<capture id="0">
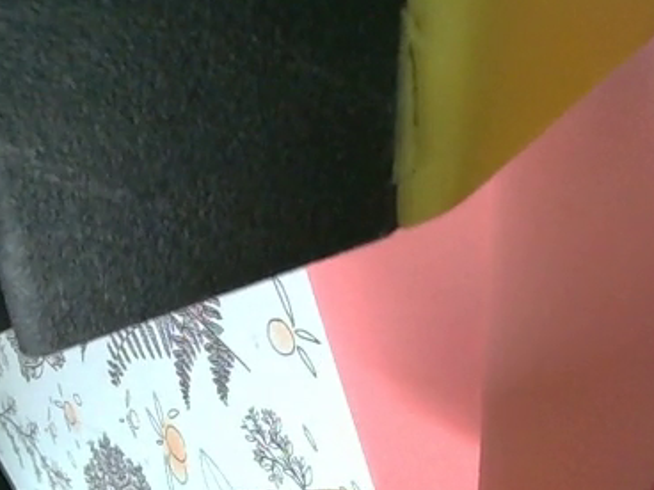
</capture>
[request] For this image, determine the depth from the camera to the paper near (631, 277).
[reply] It's roughly 87 mm from the lens.
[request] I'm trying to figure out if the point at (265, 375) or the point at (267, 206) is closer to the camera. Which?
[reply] The point at (267, 206), it seems.
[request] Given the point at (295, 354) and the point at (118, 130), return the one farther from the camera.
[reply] The more distant is the point at (295, 354).
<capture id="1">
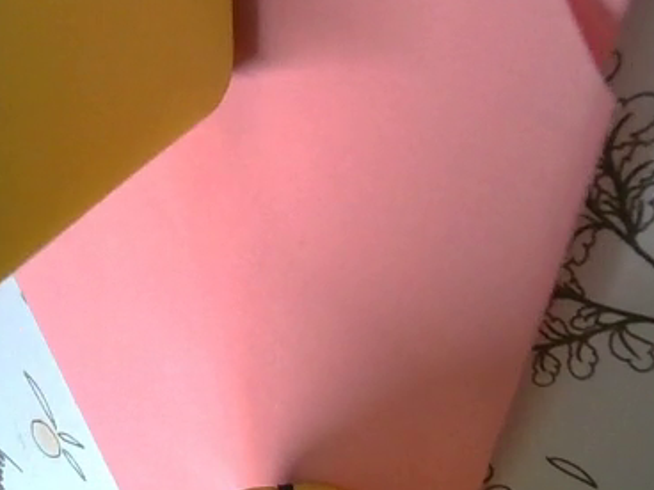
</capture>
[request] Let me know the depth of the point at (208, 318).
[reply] The point at (208, 318) sits about 90 mm away.
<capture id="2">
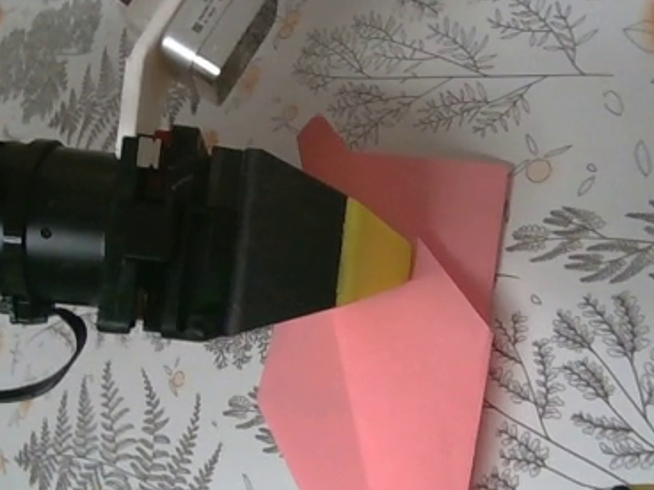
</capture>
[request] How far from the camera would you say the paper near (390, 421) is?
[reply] The camera is 250 mm from the paper near (390, 421).
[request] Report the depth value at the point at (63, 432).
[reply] Estimated at 368 mm.
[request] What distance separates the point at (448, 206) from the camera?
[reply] It's 274 mm away.
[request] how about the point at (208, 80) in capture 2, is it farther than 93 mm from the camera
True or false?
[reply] true
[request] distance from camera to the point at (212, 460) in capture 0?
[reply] 175 mm from the camera.
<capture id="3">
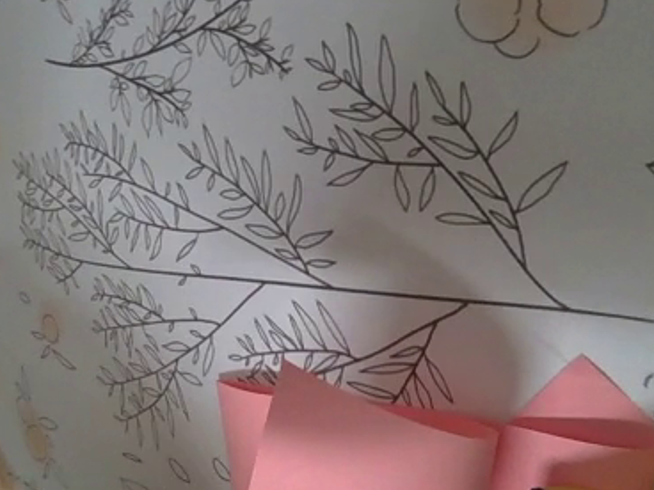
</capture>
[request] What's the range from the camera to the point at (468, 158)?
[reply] I'd estimate 95 mm.
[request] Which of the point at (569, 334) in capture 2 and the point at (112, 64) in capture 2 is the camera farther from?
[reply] The point at (112, 64) in capture 2.
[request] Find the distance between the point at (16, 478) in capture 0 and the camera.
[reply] 330 mm from the camera.
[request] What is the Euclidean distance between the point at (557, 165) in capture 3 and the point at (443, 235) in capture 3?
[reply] The distance is about 19 mm.
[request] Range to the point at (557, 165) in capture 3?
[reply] Maybe 88 mm.
